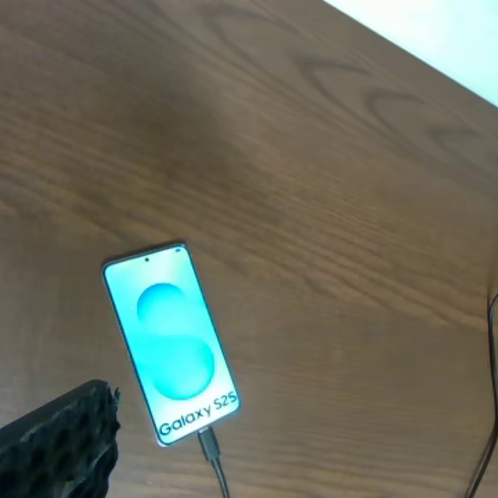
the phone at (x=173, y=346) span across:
67 mm
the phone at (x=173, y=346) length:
147 mm
